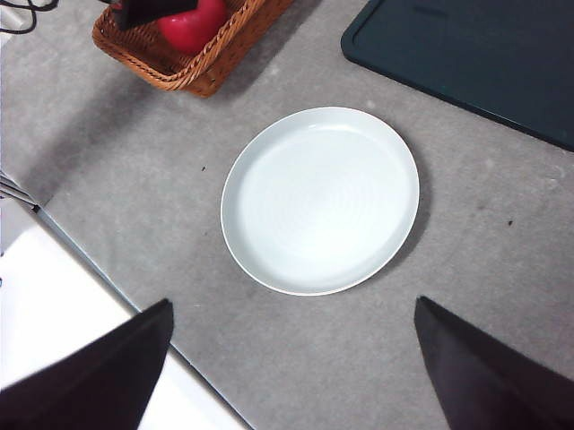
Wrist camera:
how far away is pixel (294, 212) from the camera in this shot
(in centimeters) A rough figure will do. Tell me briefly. Relative to the camera, pixel (294, 212) sits at a depth of 38 cm.
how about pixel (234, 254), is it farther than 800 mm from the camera No
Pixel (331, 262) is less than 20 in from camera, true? Yes
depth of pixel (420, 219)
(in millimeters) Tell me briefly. Pixel (420, 219) appears at a camera distance of 348 mm.
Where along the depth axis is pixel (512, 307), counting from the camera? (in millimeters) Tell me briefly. The distance from the camera to pixel (512, 307) is 303 mm.
